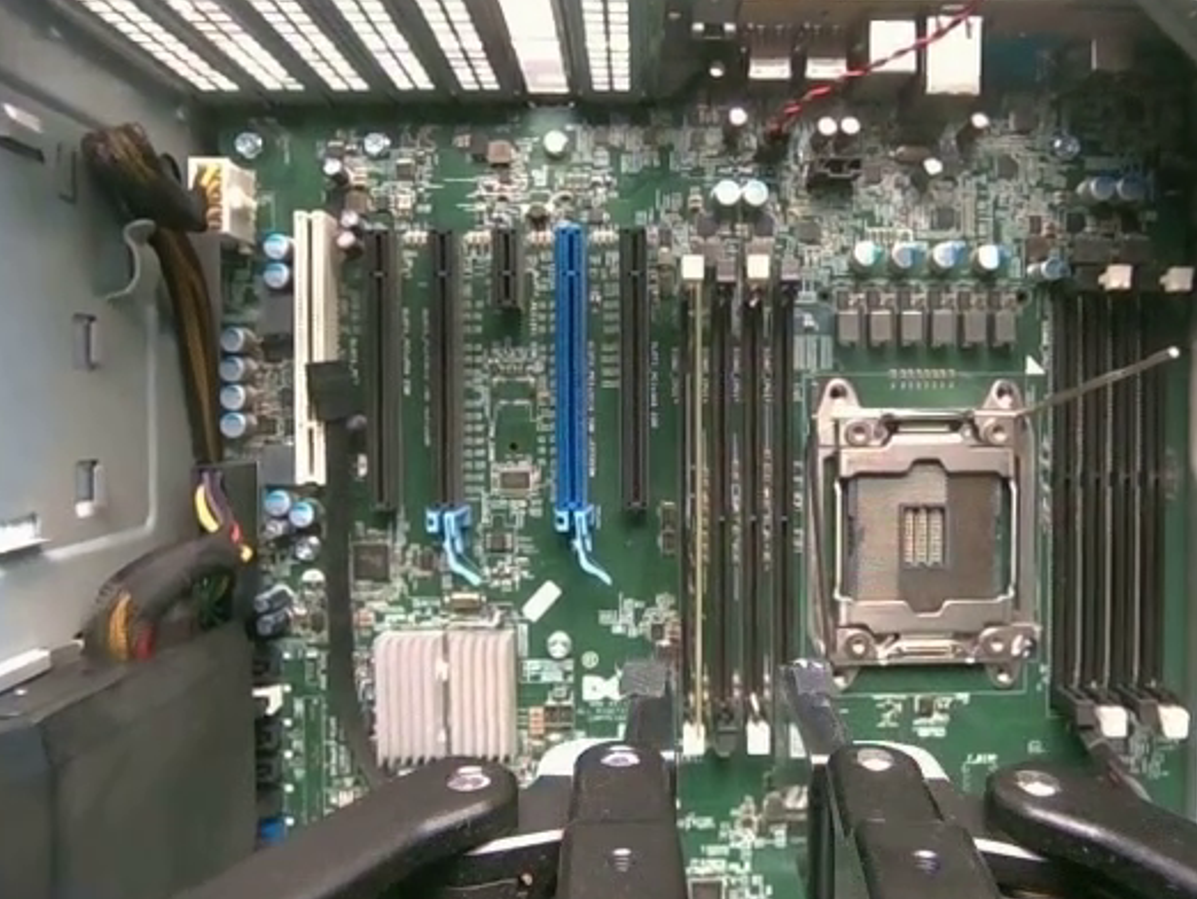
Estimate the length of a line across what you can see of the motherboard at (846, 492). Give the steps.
Actual span: about 31.0 cm
Opposite edges: (262, 555), (1183, 457)
Span in pixels = sqrt((1183 - 262)^2 + (555 - 457)^2) = 926 px
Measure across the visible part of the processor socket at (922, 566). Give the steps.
Actual span: about 8.3 cm
Opposite edges: (921, 662), (925, 410)
Span in pixels = sqrt((925 - 921)^2 + (662 - 410)^2) = 252 px
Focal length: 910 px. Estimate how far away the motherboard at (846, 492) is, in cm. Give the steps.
Depth = focal length * actual span / span in pixels = 910 * 31.0 / 926 = 30.5 cm
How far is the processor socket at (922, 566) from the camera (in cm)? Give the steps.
Depth = focal length * actual span / span in pixels = 910 * 8.3 / 252 = 30.0 cm
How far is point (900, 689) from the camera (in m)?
0.30
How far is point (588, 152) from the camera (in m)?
0.30
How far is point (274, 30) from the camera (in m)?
0.24
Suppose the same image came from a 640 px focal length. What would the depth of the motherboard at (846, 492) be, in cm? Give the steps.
Depth = focal length * actual span / span in pixels = 640 * 31.0 / 926 = 21.4 cm
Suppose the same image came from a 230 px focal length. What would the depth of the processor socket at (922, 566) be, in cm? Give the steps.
Depth = focal length * actual span / span in pixels = 230 * 8.3 / 252 = 7.6 cm
